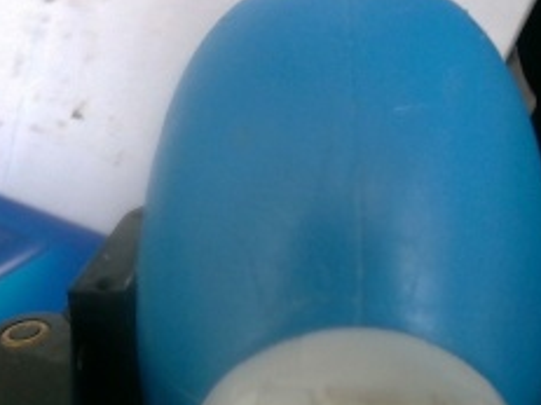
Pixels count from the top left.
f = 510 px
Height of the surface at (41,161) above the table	0.000 metres
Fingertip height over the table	0.247 metres
